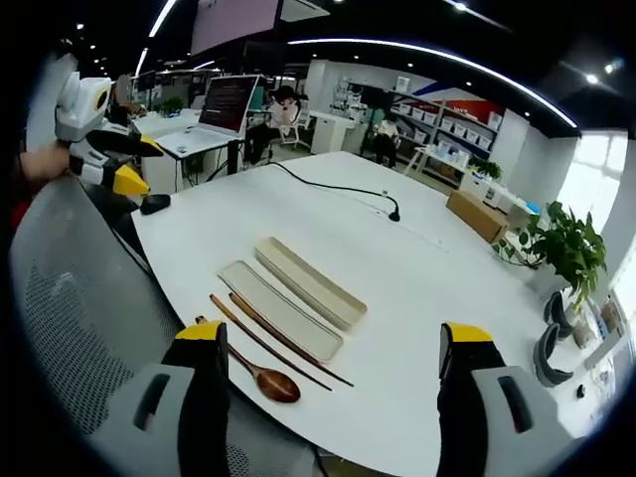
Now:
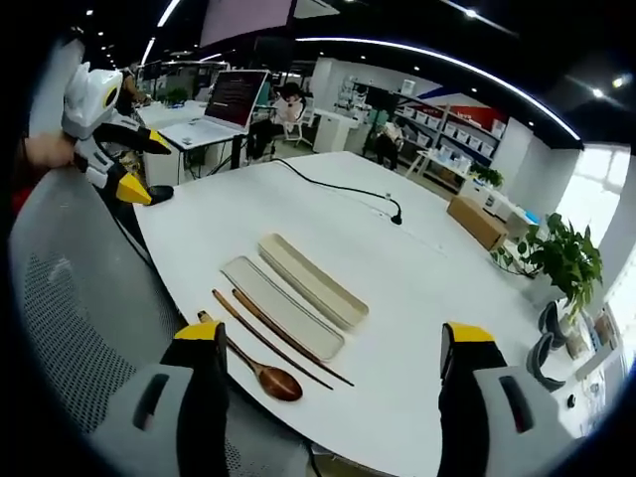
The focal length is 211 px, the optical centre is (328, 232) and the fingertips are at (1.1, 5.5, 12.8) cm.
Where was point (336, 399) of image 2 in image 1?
[335, 400]
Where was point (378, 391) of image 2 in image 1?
[376, 391]
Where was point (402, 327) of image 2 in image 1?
[402, 325]
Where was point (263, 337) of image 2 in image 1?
[261, 340]
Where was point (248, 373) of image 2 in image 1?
[247, 375]
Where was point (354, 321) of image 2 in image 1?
[352, 321]
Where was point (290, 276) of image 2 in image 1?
[287, 279]
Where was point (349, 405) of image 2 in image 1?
[348, 406]
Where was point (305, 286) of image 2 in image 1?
[302, 288]
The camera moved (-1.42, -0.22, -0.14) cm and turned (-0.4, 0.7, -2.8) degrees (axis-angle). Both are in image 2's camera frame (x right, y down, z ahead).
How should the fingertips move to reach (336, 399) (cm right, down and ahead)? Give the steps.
Same point in image 1: (335, 400)
Lens distortion: too large to triangulate
Depth ≈ 21.1 cm
Right of the camera ≈ 1.0 cm
Down from the camera ≈ 21.9 cm
Offset = (right, down, depth) - fingertips = (1.0, 21.9, 21.1) - (1.1, 5.5, 12.8) = (-0.1, 16.4, 8.3) cm
If I closed now, would that point be between the fingertips? no
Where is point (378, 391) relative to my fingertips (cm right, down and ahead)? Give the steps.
Same point in image 1: (376, 391)
Lens distortion: too large to triangulate
Depth ≈ 23.1 cm
Right of the camera ≈ 7.0 cm
Down from the camera ≈ 22.6 cm
Offset = (right, down, depth) - fingertips = (7.0, 22.6, 23.1) - (1.1, 5.5, 12.8) = (5.9, 17.1, 10.3) cm
If I closed now, would that point be between the fingertips? no
